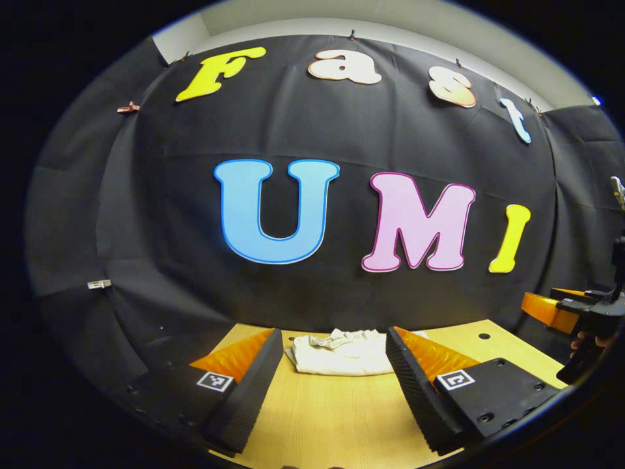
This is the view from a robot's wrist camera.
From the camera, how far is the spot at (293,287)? The z-distance from the camera to the spot at (293,287) is 61.6 centimetres.
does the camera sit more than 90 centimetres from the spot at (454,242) No
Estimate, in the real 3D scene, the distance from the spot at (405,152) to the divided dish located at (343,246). There isn't a divided dish in this view.
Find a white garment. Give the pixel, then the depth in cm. (340,352), 55.0 centimetres
